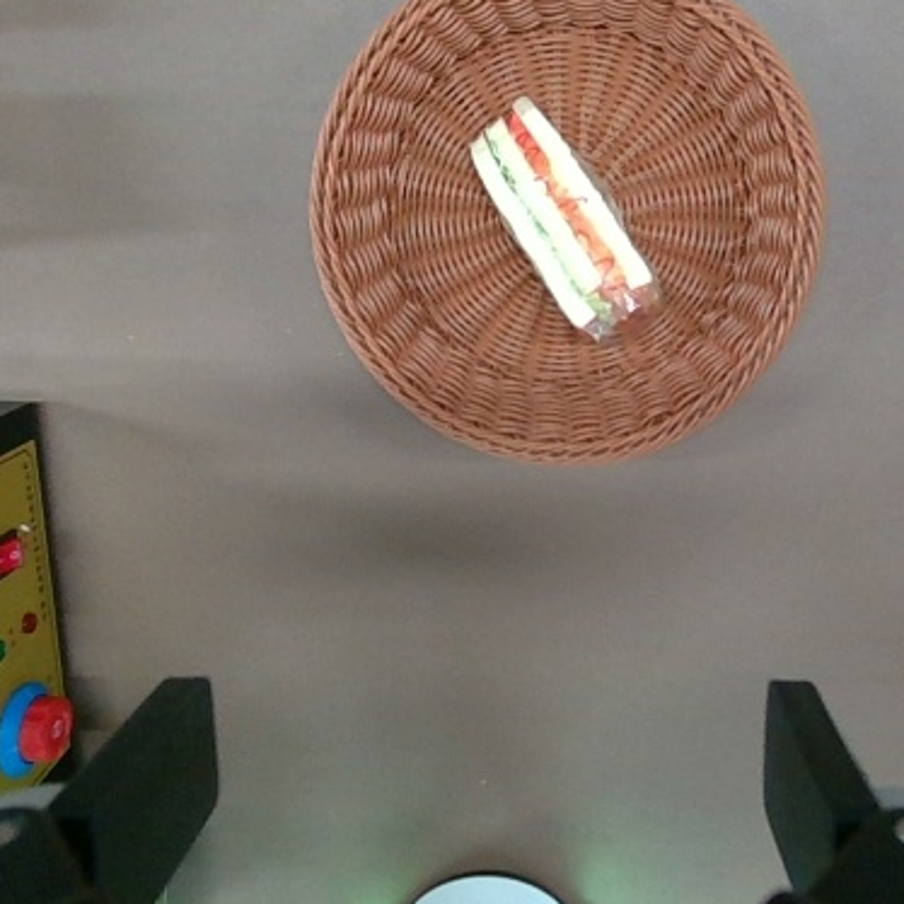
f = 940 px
Is the sandwich at pixel x=564, y=221 right of the gripper or left of it?
=> Right
how far forward along the approach axis is the sandwich at pixel x=564, y=221 relative to the finger tips
=> 0.351 m
